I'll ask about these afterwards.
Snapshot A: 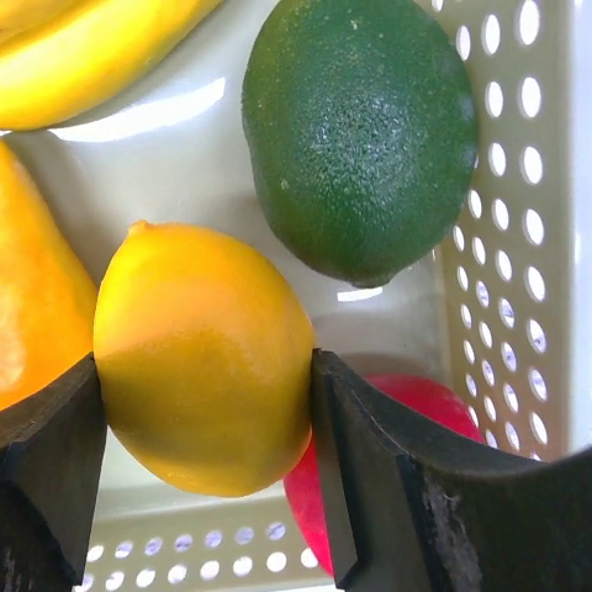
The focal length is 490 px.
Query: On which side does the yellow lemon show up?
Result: Left
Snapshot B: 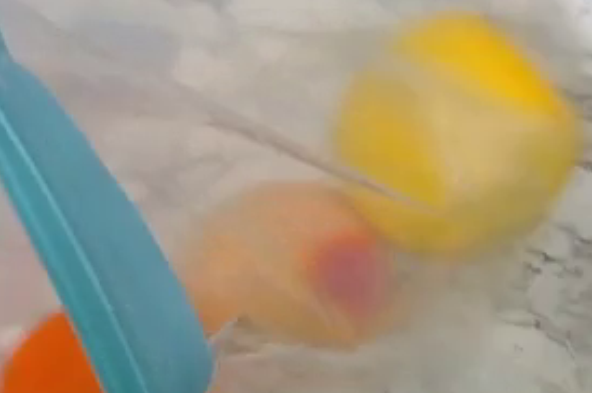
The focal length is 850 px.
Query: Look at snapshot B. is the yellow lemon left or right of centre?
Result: Right
